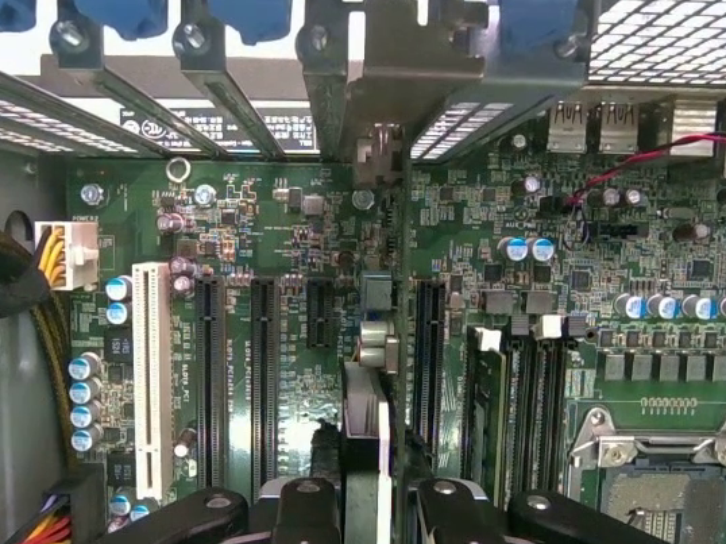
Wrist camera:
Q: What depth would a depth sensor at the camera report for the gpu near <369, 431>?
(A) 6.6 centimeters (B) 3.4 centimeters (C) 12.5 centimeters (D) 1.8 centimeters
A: C
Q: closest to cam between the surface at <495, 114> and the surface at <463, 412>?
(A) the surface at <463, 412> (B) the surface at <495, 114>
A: B
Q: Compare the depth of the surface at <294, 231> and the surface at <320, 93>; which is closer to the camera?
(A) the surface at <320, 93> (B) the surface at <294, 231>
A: A
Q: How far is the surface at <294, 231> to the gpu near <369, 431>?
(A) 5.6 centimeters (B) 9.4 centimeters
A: B
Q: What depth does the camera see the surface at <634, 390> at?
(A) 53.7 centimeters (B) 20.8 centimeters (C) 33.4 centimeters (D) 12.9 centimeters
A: B
